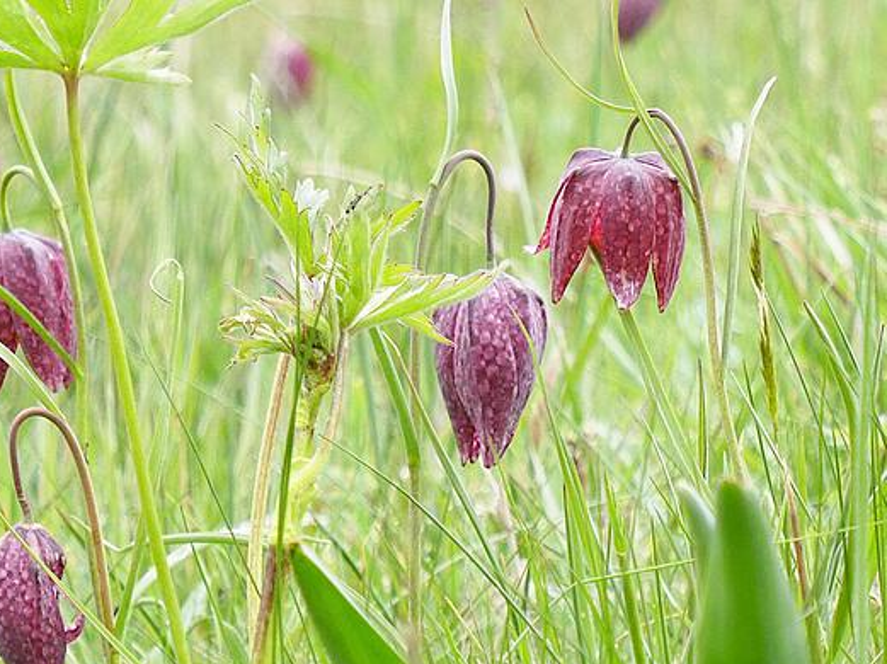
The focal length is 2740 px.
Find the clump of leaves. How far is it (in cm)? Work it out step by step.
Location: (332, 264)
Opposite edges: (237, 152), (434, 339)
Size in pixels = sqrt((434 - 237)**2 + (339 - 152)**2) = 272 px
True size ~ 5.3 cm
Distance = focal length * true size / size in pixels = 2740 * 5.3 / 272 = 53.4 cm
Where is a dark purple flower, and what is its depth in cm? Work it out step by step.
Location: (489, 365)
Opposite edges: (474, 460), (504, 274)
Size in pixels = sqrt((504 - 474)**2 + (460 - 274)**2) = 188 px
True size ~ 3.9 cm
Distance = focal length * true size / size in pixels = 2740 * 3.9 / 188 = 56.8 cm
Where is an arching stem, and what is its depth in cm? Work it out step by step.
Location: (705, 274)
Opposite edges: (664, 111), (743, 475)
Size in pixels = sqrt((743 - 664)**2 + (475 - 111)**2) = 372 px
True size ~ 7.6 cm
Distance = focal length * true size / size in pixels = 2740 * 7.6 / 372 = 56.0 cm
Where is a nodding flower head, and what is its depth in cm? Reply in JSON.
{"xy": [28, 613], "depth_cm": 55.2}
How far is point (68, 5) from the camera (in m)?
0.52
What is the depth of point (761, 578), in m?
0.47
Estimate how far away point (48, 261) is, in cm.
59.3
